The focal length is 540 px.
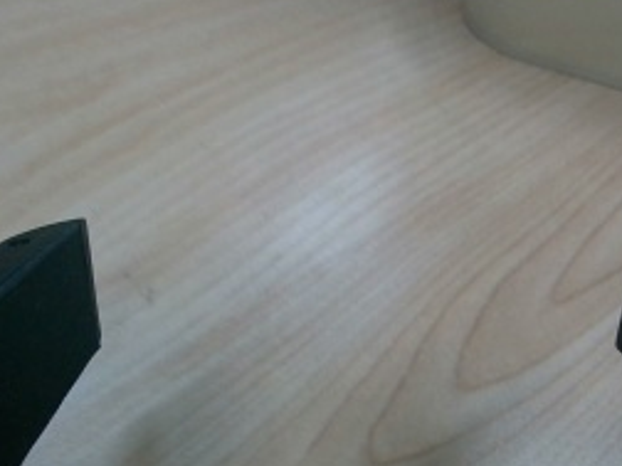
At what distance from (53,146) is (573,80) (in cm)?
18.6

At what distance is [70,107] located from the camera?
16.2 cm

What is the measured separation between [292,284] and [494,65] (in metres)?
0.127

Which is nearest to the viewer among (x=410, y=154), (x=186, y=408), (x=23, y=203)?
(x=186, y=408)

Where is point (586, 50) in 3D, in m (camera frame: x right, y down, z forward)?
(0.102, -0.068, 0.197)

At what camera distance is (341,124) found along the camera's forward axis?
173mm

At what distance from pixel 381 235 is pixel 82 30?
12.7 cm

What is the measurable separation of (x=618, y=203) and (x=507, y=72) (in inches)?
2.57

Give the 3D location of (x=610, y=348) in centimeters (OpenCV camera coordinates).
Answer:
(7.7, 3.0, 13.8)

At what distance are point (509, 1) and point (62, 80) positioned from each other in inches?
6.25

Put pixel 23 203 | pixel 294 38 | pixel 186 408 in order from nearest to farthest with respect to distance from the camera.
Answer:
pixel 186 408 → pixel 23 203 → pixel 294 38

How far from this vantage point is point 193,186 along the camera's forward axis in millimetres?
150

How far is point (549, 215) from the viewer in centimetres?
16.2

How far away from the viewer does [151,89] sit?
0.171 metres

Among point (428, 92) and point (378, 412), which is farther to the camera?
point (428, 92)

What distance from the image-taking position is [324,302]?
13.5 centimetres

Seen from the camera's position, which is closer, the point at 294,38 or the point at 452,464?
the point at 452,464

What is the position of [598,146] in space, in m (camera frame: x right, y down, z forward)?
(0.099, -0.030, 0.184)

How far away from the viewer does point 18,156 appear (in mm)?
148

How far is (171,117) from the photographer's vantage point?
165 millimetres

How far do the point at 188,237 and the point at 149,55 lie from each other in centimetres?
7.7

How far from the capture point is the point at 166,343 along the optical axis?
0.123 meters
